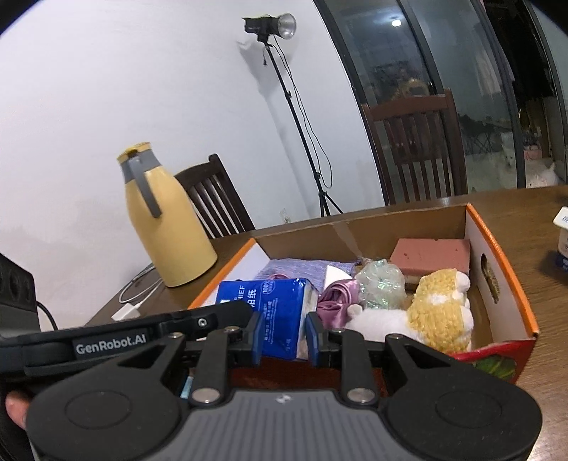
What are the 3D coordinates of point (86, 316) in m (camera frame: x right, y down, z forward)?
(-0.552, 0.168, 0.568)

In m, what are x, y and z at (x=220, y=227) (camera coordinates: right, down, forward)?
(-0.270, -0.117, 1.079)

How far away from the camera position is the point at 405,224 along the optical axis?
322 millimetres

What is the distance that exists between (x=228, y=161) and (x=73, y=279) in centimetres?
92.0

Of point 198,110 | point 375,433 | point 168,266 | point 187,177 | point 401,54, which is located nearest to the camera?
point 375,433

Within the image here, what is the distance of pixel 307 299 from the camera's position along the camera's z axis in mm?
148

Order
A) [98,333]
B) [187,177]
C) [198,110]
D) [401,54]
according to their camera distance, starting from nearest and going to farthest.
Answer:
[98,333]
[187,177]
[198,110]
[401,54]

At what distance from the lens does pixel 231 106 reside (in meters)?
1.294

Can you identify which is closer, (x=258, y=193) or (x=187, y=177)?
(x=187, y=177)

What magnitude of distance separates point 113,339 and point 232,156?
130.1 centimetres

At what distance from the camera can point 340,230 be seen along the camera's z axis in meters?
0.363

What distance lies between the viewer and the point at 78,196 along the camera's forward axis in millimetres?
569

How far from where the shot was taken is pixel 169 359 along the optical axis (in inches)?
2.79

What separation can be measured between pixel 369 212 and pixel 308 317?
45.1 cm

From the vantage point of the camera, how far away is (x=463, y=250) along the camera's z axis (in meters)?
0.259

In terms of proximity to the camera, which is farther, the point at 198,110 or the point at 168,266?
the point at 198,110

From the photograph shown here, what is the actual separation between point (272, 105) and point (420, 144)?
1.099 meters

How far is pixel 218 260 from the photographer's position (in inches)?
23.07

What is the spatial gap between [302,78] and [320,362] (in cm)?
185.3

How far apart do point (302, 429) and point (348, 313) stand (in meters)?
0.192

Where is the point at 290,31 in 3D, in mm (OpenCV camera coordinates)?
(32, -1342, 1149)

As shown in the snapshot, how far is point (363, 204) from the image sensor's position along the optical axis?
1857mm

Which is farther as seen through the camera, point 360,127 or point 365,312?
point 360,127
